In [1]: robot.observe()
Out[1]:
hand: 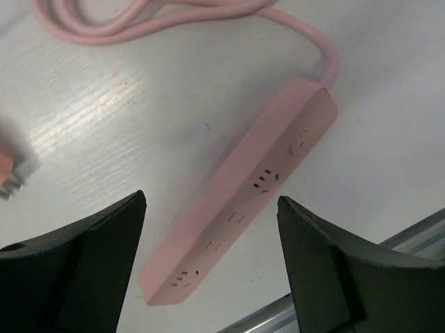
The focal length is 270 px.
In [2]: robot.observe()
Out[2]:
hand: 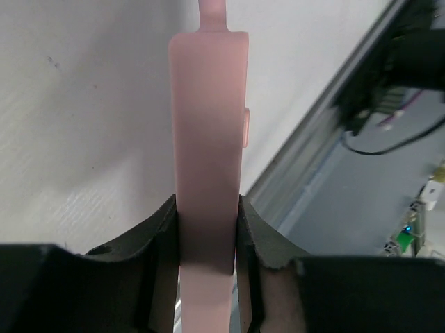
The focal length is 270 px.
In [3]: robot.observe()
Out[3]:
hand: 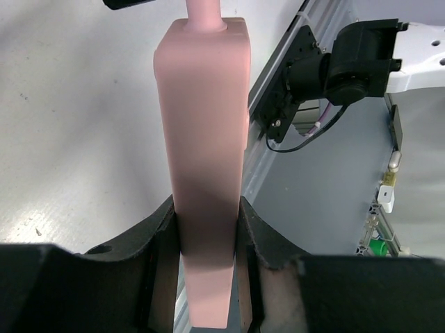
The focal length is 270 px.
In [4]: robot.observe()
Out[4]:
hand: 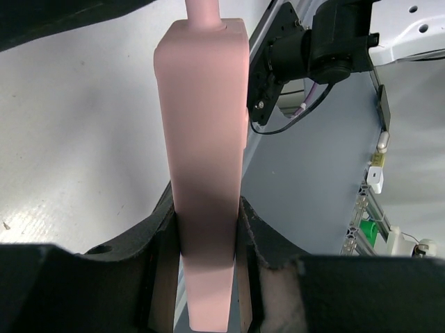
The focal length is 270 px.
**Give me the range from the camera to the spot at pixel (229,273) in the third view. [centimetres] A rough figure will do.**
I'd say 14 centimeters.

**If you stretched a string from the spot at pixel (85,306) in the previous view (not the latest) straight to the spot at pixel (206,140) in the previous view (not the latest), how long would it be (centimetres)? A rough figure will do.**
About 6 centimeters.

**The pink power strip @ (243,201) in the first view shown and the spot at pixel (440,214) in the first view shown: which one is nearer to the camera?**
That would be the pink power strip @ (243,201) in the first view shown.

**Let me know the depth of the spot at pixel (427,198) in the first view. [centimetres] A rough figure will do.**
About 25 centimeters.

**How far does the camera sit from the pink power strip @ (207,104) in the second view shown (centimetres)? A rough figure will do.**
It's roughly 9 centimeters from the lens.

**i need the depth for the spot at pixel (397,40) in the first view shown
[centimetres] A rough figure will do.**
The camera is 21 centimeters from the spot at pixel (397,40) in the first view shown.

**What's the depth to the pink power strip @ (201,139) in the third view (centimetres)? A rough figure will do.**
Maybe 9 centimeters.

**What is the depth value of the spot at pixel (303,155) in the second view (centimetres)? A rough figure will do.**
29 centimeters, roughly.

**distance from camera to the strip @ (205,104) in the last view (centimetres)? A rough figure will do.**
The camera is 8 centimeters from the strip @ (205,104) in the last view.

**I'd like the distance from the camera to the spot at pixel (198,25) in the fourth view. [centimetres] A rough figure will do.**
Close to 8 centimeters.

